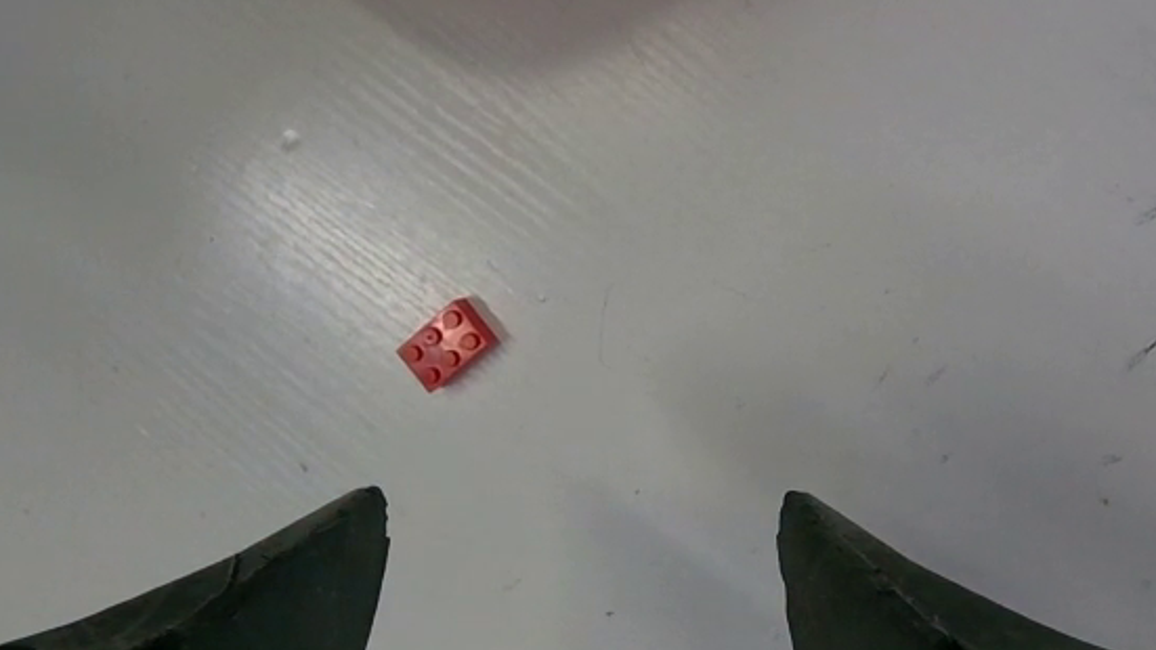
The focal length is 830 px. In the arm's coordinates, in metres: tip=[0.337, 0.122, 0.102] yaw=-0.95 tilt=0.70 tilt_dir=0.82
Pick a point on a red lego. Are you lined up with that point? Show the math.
Red lego: pixel (454, 338)
Where the gripper would land, going straight down: (647, 411)
Error right in the image ~ -0.055 m
Error up in the image ~ 0.022 m
Image right, in the arm's axes = (cos(yaw), sin(yaw)) = (cos(-0.95), sin(-0.95)) = (0.582, -0.813)
Image up, in the arm's axes = (-sin(yaw), cos(yaw)) = (0.813, 0.582)
Move = error right * image right + error up * image up = -0.055 * (0.582, -0.813) + 0.022 * (0.813, 0.582) = (-0.014, 0.058) m
New position = tip + move = (0.337, 0.122) + (-0.014, 0.058) = (0.323, 0.180) m
Length of the move = sqrt((-0.014)**2 + 0.058**2) = 0.060 m
Lined up (within 0.02 m)? 0.060 >= 0.02, so no
